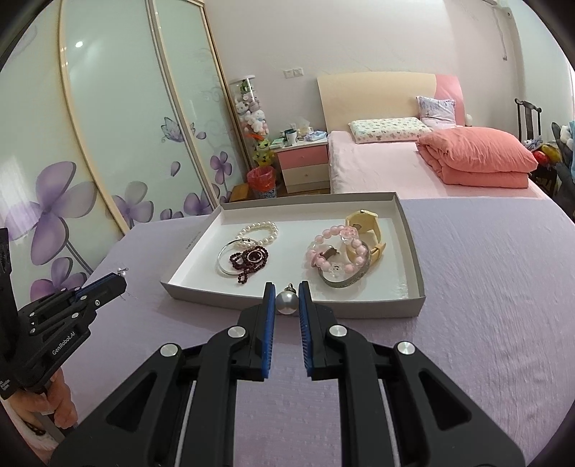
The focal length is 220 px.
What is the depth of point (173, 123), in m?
1.183
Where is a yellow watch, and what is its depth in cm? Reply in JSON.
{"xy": [364, 221], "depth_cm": 29.0}
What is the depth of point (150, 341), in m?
0.228
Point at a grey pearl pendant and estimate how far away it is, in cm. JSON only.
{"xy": [286, 300], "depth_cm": 11.9}
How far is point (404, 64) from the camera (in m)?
1.391
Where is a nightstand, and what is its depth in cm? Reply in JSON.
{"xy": [304, 162], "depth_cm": 185.7}
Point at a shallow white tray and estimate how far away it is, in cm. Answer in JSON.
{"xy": [390, 291], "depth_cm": 22.1}
